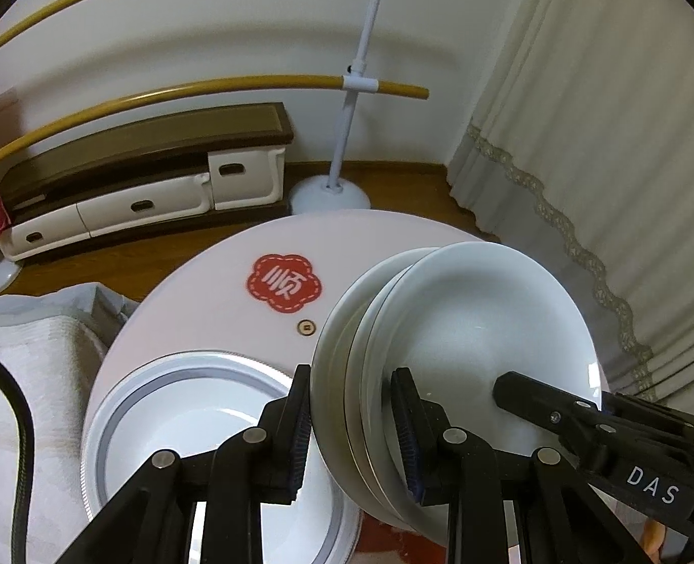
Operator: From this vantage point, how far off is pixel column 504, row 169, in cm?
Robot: 138.6
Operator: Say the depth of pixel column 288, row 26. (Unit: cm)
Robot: 94.0
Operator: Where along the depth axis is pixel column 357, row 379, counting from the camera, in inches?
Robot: 4.3
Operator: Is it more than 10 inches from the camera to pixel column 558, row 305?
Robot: No
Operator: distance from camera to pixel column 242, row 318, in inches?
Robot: 12.5
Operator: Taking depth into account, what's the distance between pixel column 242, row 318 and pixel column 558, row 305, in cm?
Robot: 28.0
